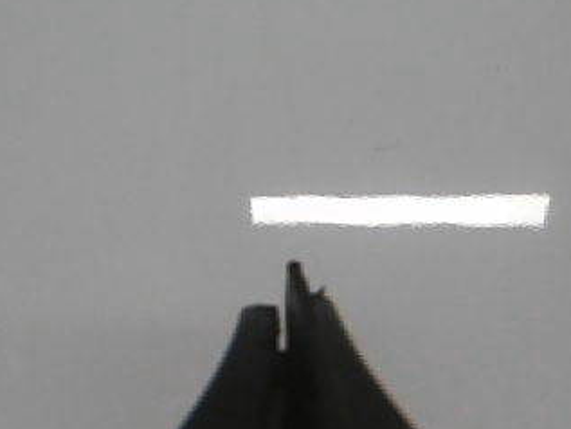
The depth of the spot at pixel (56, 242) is 341 millimetres.
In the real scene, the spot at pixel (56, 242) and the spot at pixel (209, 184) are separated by 62 millimetres, point to point.
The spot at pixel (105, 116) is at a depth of 342 millimetres.
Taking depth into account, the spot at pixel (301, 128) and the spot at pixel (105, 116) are 77 millimetres apart.
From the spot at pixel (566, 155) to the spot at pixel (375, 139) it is 71 millimetres.
